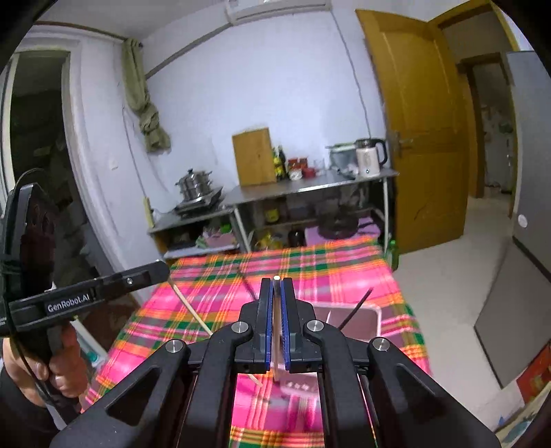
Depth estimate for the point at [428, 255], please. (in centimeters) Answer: 140.4 cm
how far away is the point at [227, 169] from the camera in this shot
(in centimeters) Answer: 169.3 cm
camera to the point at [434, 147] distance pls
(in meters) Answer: 1.125 m
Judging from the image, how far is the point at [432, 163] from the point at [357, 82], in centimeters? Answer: 85.3 cm
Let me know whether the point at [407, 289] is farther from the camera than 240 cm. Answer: no
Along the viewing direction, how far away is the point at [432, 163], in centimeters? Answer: 118.1 cm
